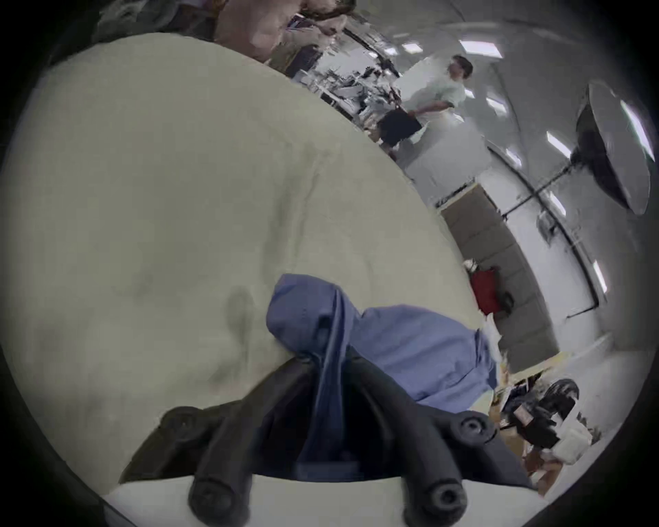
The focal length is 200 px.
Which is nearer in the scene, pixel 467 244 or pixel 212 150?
pixel 212 150

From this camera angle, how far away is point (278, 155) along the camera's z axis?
0.163m

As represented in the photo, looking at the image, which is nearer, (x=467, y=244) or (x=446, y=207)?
(x=467, y=244)

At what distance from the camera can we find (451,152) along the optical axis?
243.5 centimetres

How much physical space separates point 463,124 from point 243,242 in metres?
3.554

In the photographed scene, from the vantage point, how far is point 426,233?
46.1cm

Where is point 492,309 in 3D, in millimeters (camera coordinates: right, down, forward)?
(753, 213, 685)

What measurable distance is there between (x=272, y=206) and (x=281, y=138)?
0.118 metres

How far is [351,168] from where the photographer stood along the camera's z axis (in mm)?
290

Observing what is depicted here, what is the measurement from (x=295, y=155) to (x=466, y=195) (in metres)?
1.314

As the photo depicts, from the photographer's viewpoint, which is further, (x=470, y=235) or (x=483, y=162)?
(x=483, y=162)

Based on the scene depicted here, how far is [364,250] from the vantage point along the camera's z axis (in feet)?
0.615

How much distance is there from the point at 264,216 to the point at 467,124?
3564mm

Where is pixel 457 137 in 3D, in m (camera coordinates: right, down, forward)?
(2.007, -1.994, 2.216)

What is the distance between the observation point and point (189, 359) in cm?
5.7

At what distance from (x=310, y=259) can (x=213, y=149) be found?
11.1cm

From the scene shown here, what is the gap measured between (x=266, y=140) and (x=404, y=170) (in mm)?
3318

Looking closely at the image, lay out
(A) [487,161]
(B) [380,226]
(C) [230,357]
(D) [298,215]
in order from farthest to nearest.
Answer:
(A) [487,161] > (B) [380,226] > (D) [298,215] > (C) [230,357]

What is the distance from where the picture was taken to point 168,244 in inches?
2.72

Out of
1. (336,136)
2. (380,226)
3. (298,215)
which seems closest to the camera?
(298,215)

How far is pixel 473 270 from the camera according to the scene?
2.730 feet

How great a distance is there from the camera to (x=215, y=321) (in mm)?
72

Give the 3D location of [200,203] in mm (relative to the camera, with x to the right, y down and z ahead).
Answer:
(-71, -33, 89)
